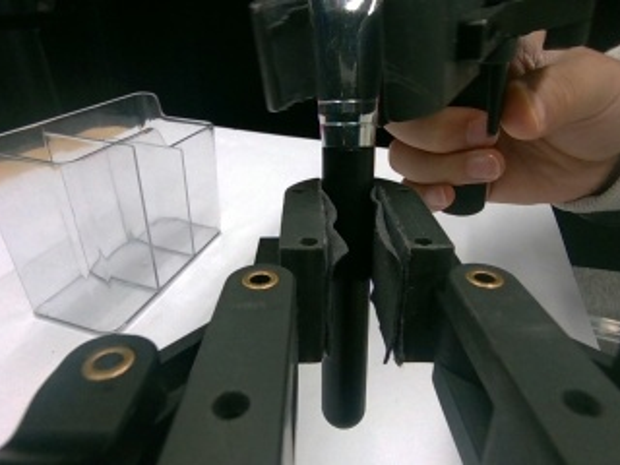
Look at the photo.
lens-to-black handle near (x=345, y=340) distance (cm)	10.3
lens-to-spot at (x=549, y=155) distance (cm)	20.9
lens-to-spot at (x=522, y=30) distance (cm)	10.9
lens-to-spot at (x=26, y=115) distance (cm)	229.0
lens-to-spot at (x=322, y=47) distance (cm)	8.4
